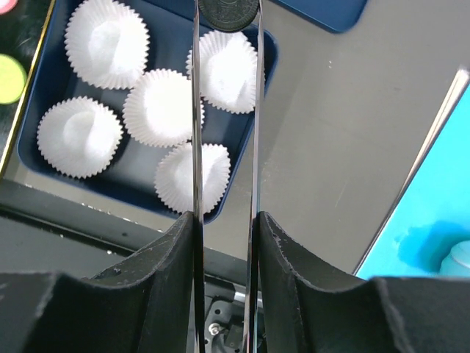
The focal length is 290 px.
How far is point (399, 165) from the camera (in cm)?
33.6
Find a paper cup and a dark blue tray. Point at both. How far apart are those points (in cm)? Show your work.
Paper cup: at (106, 36), depth: about 26.7 cm
Dark blue tray: at (128, 180), depth: about 30.8 cm
Offset in the image plane: about 13.5 cm
Depth offset = 30.8 - 26.7 = 4.1 cm
Straight-line distance = sqrt(offset in the image plane^2 + depth offset^2) = sqrt(13.5^2 + 4.1^2) = 14.1 cm
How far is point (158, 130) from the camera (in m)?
0.28
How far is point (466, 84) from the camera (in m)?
0.33
